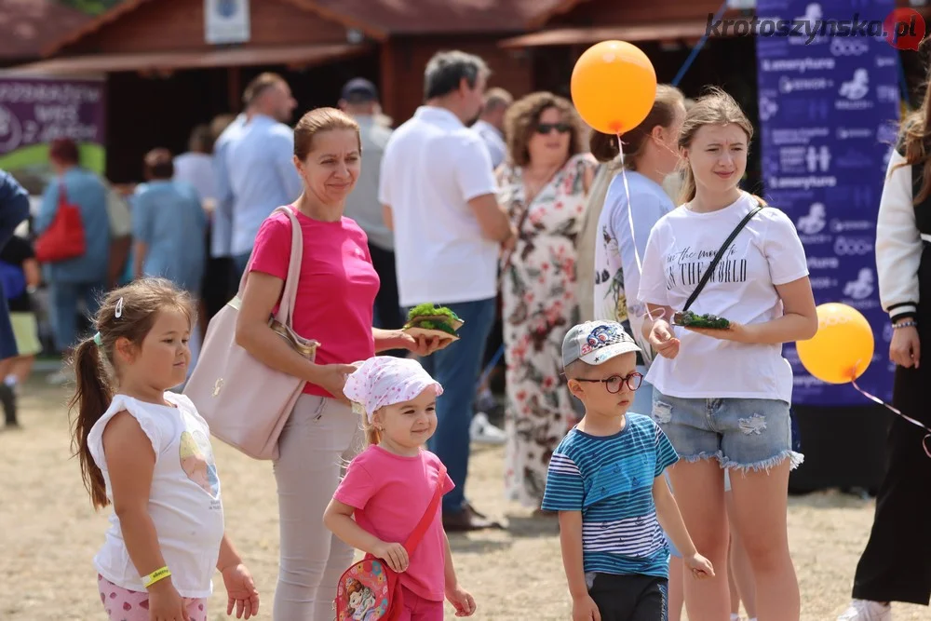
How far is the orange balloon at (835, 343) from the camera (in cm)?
962.5
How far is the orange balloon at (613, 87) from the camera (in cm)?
892.2
